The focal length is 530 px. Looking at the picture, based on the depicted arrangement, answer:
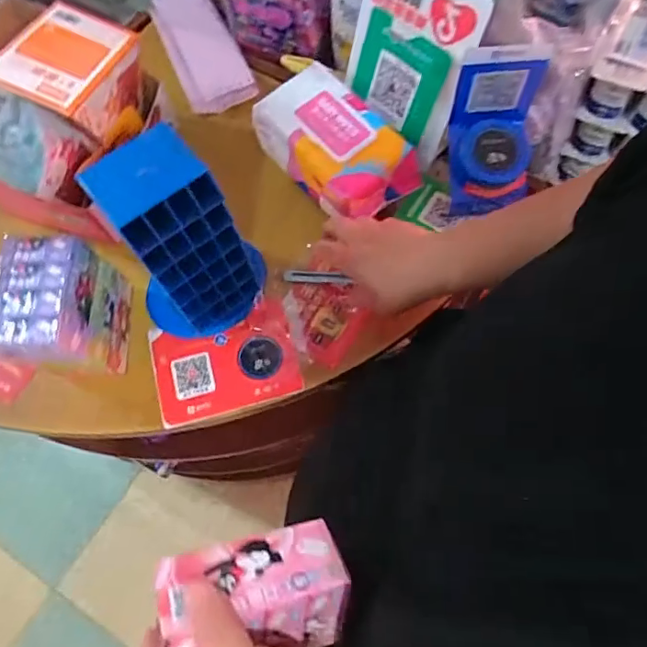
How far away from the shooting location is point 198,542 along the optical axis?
141.7 centimetres

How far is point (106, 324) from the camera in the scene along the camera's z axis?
564 millimetres

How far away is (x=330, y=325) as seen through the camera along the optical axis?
61.5cm

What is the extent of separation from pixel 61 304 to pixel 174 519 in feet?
3.563

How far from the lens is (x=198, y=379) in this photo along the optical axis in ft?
1.961

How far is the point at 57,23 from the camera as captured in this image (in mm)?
579

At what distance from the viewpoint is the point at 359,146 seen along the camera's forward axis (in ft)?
1.955

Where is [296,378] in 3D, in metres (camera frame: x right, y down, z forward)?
(-0.030, 0.061, 0.591)

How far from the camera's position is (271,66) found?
2.475 feet

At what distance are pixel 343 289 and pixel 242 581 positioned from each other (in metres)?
0.375

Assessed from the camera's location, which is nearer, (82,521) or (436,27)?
(436,27)

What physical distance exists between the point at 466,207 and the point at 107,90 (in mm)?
430

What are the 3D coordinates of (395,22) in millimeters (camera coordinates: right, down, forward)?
(81, -335, 583)

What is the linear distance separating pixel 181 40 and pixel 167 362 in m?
0.441

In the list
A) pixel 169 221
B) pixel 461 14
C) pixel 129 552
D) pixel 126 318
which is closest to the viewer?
pixel 169 221

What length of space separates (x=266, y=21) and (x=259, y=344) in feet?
1.425

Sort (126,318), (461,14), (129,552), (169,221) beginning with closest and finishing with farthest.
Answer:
(169,221), (461,14), (126,318), (129,552)

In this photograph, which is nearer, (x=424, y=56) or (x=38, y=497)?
(x=424, y=56)

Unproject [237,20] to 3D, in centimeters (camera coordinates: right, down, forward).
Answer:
(-11.5, -40.9, 71.5)

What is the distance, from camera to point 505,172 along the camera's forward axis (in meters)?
0.593

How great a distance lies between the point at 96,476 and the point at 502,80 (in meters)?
1.375

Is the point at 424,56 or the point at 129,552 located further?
the point at 129,552

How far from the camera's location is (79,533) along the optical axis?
1.420 m
